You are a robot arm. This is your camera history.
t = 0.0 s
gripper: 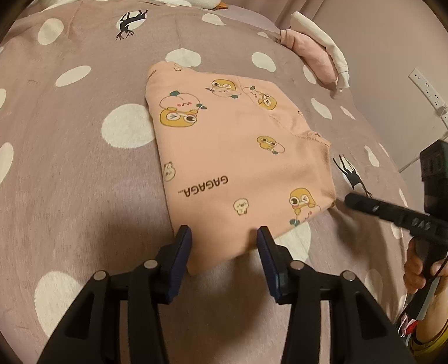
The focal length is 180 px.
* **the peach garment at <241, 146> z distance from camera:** 151mm
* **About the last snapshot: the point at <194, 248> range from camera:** 114mm
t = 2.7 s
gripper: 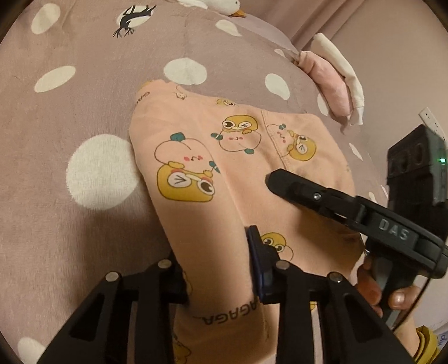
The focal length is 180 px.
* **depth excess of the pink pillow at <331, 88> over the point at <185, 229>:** 296mm
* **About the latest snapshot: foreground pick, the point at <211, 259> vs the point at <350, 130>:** the point at <211, 259>
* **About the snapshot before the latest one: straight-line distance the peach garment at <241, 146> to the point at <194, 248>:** 90mm
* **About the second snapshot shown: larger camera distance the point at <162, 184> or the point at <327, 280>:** the point at <162, 184>
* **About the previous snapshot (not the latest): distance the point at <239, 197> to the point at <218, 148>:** 43mm
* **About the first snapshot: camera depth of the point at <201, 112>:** 158mm
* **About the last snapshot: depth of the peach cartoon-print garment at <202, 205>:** 85mm
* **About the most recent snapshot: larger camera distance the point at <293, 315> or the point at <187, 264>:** the point at <187, 264>
